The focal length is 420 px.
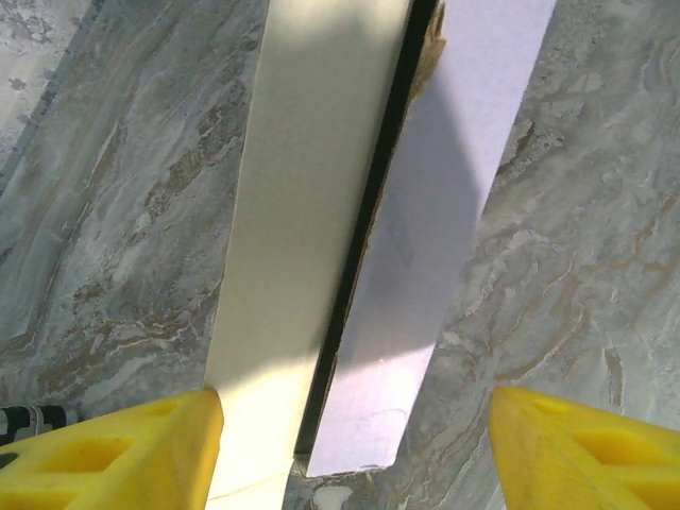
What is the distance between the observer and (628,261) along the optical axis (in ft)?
0.627

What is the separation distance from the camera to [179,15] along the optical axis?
364 mm

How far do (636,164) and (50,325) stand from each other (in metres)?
0.405

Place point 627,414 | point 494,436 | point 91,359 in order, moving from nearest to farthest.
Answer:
point 494,436
point 627,414
point 91,359

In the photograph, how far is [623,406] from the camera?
178mm

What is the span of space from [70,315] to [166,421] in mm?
303

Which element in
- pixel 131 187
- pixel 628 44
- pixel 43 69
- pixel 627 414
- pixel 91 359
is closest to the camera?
pixel 627 414

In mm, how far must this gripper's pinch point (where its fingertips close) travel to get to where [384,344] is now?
17

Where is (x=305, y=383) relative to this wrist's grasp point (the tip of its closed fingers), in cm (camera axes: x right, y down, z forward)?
(-1.1, -0.5, 0.6)

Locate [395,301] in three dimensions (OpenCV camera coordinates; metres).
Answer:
(0.011, 0.010, 0.094)

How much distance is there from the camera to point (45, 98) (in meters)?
0.415

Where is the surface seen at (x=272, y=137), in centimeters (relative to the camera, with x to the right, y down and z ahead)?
(-1.3, -2.1, 7.4)

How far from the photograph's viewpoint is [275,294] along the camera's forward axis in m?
0.086

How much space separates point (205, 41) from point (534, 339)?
332 mm

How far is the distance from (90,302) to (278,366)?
0.283 metres

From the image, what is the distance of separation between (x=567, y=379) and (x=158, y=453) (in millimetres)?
180

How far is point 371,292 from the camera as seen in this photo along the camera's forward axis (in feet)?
0.298

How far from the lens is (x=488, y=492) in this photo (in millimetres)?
188

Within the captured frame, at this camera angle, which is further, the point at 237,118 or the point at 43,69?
the point at 43,69

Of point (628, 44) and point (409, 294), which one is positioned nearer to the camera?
point (409, 294)

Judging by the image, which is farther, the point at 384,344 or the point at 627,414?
the point at 627,414

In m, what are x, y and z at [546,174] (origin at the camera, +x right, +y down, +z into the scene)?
(0.104, -0.042, 0.215)

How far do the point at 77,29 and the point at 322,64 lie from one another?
491 mm

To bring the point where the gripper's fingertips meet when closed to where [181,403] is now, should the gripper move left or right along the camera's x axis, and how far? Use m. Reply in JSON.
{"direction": "left", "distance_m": 0.034}

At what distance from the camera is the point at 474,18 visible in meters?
0.074

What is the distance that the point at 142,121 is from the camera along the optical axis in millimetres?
345

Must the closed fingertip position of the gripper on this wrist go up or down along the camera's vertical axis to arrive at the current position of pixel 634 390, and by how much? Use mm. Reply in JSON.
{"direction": "down", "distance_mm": 23}
